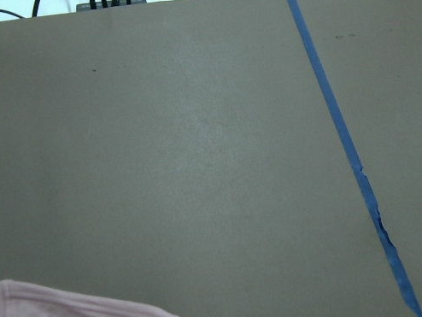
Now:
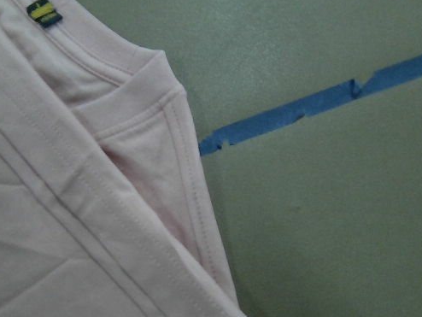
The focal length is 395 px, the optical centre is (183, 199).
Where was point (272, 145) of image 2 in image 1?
out of view
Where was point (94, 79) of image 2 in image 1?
out of view
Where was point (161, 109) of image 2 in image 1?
out of view
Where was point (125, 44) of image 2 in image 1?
out of view
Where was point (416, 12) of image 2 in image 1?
out of view
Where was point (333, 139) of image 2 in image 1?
out of view
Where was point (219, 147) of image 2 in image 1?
out of view
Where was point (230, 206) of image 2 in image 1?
out of view
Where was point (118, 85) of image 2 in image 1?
out of view
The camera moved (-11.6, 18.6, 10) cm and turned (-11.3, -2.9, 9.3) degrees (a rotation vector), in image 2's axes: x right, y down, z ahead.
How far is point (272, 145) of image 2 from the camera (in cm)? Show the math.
Same point in image 1: out of view, so can't triangulate
Depth by eye ≈ 18.0 cm
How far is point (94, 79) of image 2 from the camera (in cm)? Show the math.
Same point in image 1: out of view, so can't triangulate
Depth by eye ≈ 18.9 cm
